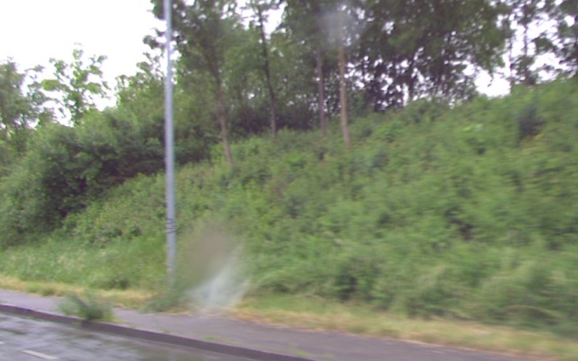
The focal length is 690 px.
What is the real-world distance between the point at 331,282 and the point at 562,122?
19.6 ft

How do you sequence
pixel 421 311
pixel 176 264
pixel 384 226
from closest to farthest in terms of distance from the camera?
pixel 421 311
pixel 384 226
pixel 176 264

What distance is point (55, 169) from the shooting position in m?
26.5

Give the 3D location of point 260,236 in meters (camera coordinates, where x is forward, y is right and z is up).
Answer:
(15.85, -0.62, -1.25)

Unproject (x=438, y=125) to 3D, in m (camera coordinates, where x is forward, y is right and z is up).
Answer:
(14.38, 3.18, 1.15)

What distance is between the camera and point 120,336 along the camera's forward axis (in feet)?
35.6

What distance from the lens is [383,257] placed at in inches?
439

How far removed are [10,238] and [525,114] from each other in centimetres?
2166

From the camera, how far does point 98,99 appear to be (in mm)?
40494

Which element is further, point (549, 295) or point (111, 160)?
point (111, 160)

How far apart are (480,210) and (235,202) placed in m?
8.33

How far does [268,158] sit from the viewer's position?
21.5 m

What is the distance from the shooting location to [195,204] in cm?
1932

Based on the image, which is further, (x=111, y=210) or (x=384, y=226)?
(x=111, y=210)

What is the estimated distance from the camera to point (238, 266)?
45.4 feet

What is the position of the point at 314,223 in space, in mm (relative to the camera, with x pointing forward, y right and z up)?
(14670, 561, -895)

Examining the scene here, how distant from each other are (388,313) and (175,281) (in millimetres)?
4835

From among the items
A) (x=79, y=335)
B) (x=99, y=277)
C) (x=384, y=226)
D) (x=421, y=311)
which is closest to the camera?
(x=421, y=311)

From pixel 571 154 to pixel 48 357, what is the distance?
20848mm

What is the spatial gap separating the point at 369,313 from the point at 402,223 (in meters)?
2.56

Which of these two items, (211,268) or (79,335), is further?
(211,268)

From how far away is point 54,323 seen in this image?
13071 mm

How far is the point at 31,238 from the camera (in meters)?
26.8
